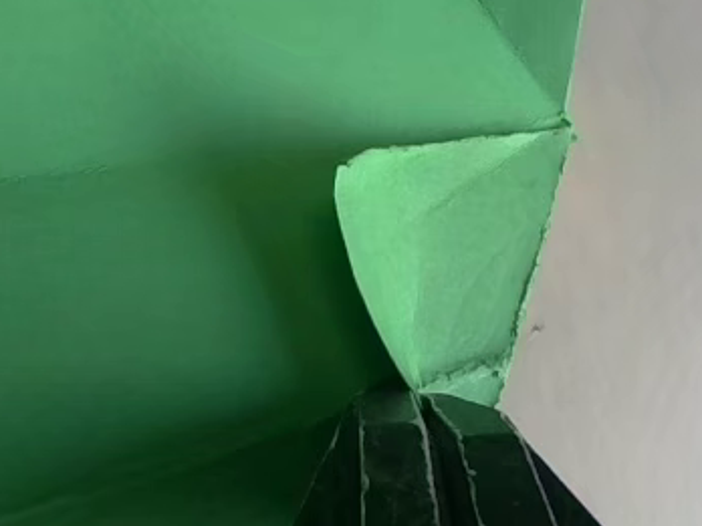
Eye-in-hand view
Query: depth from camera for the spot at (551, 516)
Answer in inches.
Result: 2.7 inches
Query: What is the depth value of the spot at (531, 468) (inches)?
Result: 2.9 inches
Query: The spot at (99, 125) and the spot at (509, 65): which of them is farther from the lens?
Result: The spot at (509, 65)
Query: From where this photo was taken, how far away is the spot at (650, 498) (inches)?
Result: 5.2 inches
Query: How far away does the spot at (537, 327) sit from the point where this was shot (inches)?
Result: 4.8 inches
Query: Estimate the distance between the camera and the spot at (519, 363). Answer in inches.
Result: 4.6 inches
